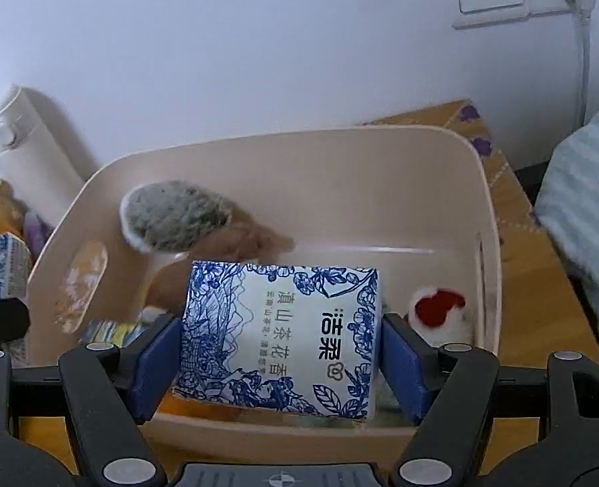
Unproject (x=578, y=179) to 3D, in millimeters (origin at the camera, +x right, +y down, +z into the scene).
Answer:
(246, -53, 390)

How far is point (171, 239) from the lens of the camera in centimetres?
35.4

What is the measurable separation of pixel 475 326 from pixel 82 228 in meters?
0.280

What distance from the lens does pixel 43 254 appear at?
31.4 centimetres

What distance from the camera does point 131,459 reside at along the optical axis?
61mm

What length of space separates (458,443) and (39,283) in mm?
314

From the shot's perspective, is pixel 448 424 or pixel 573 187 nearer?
pixel 448 424

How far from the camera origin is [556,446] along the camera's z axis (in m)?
0.060

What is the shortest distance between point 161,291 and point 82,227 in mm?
79

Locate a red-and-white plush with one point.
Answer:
(441, 310)

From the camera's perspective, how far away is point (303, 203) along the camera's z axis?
0.384 meters

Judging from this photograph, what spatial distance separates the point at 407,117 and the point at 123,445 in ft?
1.539

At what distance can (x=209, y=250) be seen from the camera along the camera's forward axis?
357mm

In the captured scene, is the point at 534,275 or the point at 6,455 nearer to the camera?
the point at 6,455

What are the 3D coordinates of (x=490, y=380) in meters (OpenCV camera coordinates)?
(0.034, 0.025, 0.083)

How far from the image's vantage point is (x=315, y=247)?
15.69 inches

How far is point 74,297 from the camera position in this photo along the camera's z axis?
0.338 m

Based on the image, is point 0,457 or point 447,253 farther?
point 447,253
